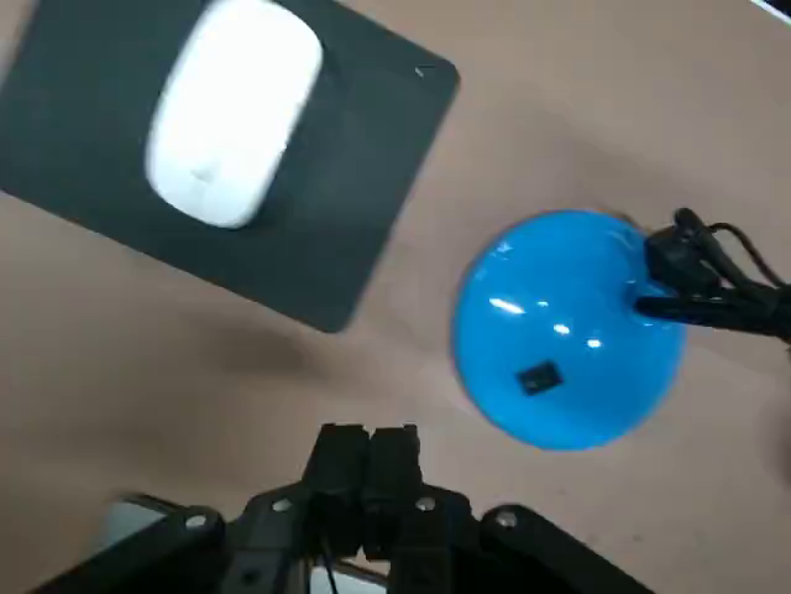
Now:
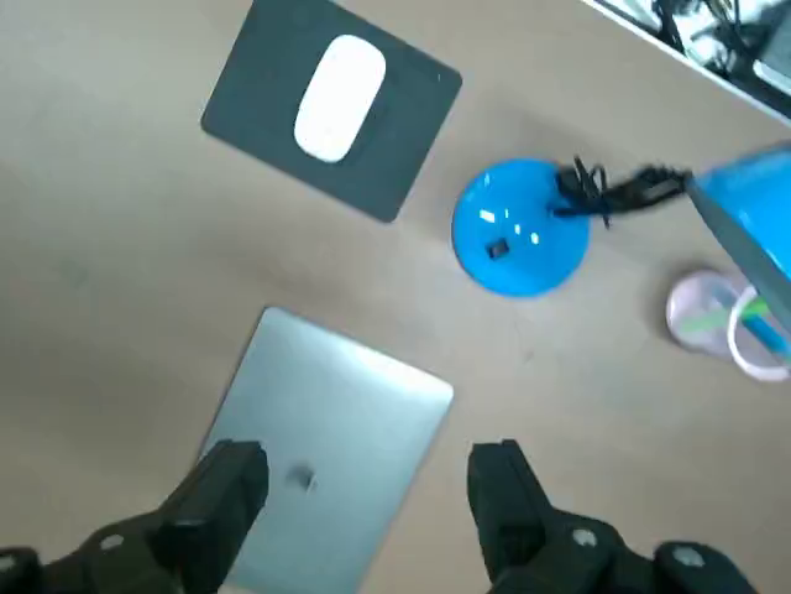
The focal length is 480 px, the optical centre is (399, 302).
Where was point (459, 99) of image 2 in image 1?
[457, 108]
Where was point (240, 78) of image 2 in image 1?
[44, 71]
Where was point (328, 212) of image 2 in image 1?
[224, 314]
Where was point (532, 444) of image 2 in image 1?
out of view
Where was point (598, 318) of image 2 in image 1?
[703, 472]
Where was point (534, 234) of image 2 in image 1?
[595, 340]
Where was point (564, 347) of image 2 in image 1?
[648, 523]
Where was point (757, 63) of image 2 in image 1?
out of view
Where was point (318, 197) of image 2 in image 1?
[204, 288]
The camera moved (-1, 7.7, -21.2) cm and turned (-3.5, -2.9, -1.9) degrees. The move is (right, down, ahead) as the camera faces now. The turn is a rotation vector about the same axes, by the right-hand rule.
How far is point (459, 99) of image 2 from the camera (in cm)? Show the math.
Same point in image 1: (457, 108)
Lens distortion: small
Corrected for the turn = (457, 108) rotated by (3.5, 2.9, 1.9) degrees = (491, 74)
Parallax in x = 491 - 459 = 32 px
Pixels from centre = 491 - 399 = 92 px
Depth = (focal length · move right - pixels from centre · move ahead) / parallax = (480 · (-1) - 92 · (-21.2)) / 32 = (-480 - (-1950.4)) / 32 = 1470.4 / 32 = 46.0 cm
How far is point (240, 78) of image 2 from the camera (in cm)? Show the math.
Same point in image 1: (44, 71)
Lens distortion: small
Corrected for the turn = (44, 71) rotated by (3.5, 2.9, 1.9) degrees = (78, 31)
Parallax in x = 78 - 240 = -162 px
Pixels from centre = 78 - 399 = -321 px
Depth = (focal length · move right - pixels from centre · move ahead) / parallax = (480 · (-1) - (-321) · (-21.2)) / (-162) = (-480 - 6805.2) / (-162) = -7285.2 / (-162) = 45.0 cm
